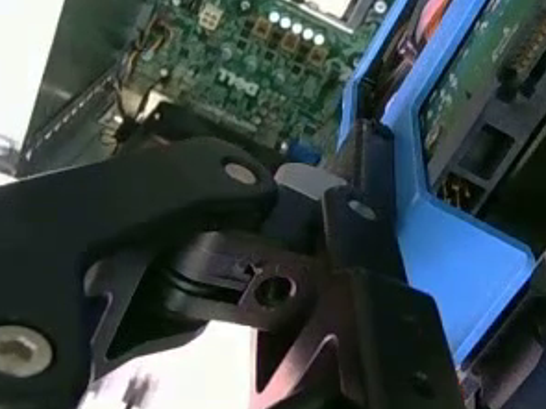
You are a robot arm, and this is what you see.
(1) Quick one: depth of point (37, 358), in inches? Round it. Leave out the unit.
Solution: 3
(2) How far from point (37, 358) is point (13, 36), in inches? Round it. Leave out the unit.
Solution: 11
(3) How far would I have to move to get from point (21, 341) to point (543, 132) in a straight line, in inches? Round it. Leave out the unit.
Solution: 4
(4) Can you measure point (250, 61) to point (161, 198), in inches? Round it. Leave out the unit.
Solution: 15
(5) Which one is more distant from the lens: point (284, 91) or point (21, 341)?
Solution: point (284, 91)
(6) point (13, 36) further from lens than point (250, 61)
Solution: no
